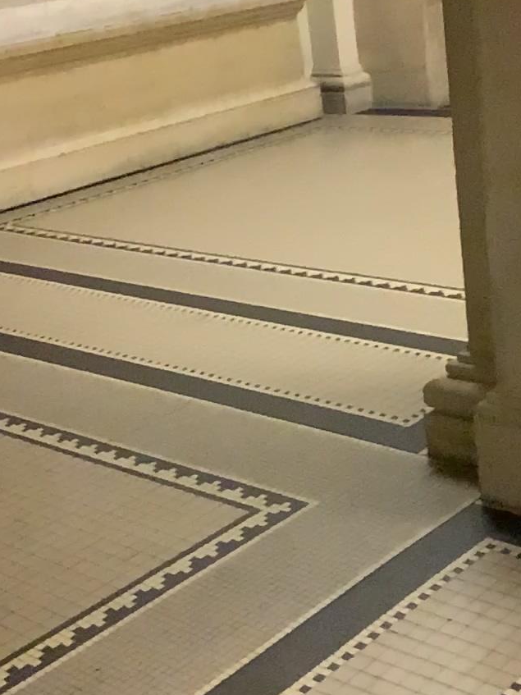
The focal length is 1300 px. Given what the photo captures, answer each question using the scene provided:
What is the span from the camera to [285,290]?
182 inches

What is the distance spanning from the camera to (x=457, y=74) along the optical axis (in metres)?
2.91

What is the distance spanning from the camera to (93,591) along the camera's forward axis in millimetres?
2800

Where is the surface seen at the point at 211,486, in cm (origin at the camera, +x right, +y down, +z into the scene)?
(-12, 34, 324)

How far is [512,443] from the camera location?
2.80 metres

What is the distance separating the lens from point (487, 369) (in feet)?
9.43

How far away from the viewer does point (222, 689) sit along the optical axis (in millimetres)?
2393

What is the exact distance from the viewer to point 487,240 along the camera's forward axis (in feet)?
9.13

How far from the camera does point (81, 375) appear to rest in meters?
4.10

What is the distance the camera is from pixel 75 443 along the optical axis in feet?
11.8
